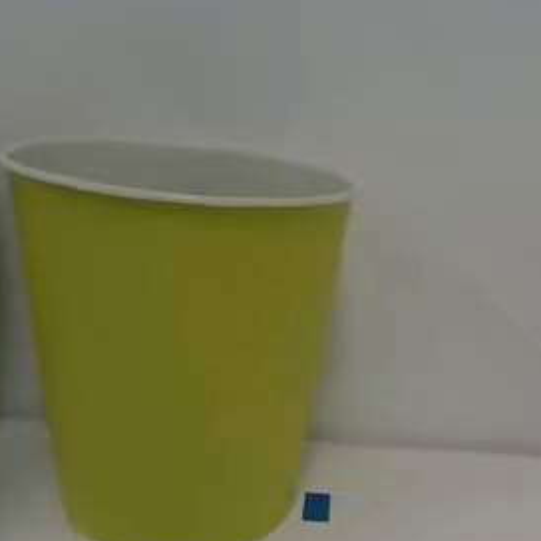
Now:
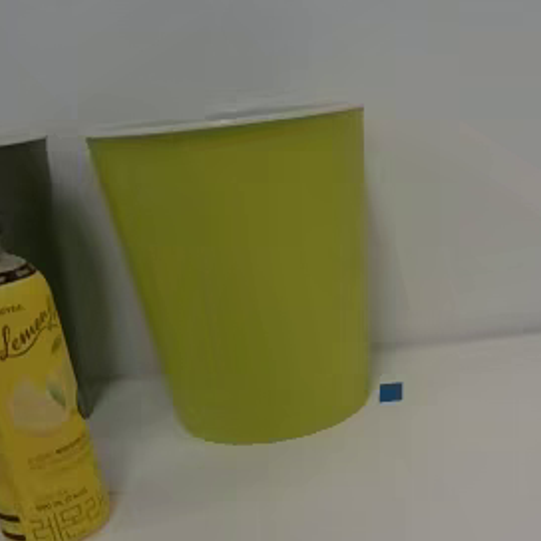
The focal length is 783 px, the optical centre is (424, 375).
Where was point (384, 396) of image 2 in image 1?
[309, 511]
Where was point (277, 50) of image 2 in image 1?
[264, 92]
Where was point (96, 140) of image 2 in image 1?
[24, 177]
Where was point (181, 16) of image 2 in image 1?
[159, 28]
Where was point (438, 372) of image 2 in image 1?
[373, 486]
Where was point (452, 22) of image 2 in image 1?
[469, 108]
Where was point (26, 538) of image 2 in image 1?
out of view
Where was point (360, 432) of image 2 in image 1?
out of view
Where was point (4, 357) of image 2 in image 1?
out of view
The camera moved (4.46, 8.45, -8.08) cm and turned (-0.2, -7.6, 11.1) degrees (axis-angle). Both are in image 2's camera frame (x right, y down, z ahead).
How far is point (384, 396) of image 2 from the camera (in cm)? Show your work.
Match in image 1: (309, 511)
Lens distortion: small
With the camera's turn undone = (309, 511) rotated by (0.2, 7.6, -11.1) degrees = (441, 517)
Disparity in y = 517 - 396 = 121 px
Pixels from centre = 517 - 375 = 142 px
Depth = (focal length * move down - pixels from centre * move ahead) / disparity = (783 * 8.45 - 142 * (-8.08)) / 121 = (6616.35 - (-1147.36)) / 121 = 7763.71 / 121 = 64.2 cm
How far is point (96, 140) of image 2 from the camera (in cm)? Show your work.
Match in image 1: (24, 177)
Lens distortion: too large to triangulate
Depth: about 49.7 cm
